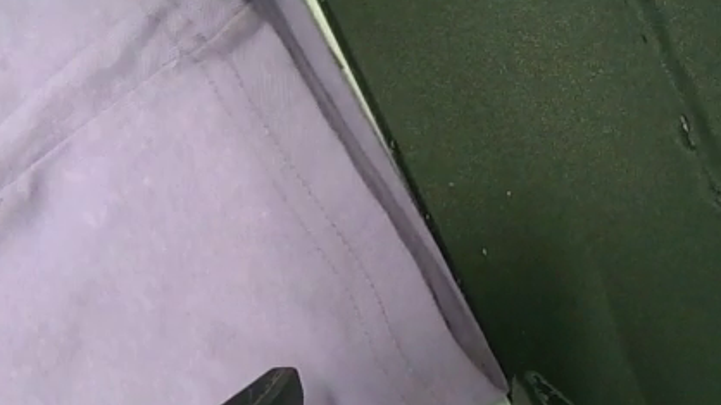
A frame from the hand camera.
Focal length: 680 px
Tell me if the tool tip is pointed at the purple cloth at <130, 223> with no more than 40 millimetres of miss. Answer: no
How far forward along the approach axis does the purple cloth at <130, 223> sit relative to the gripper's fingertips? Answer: Something like 1.7 inches.
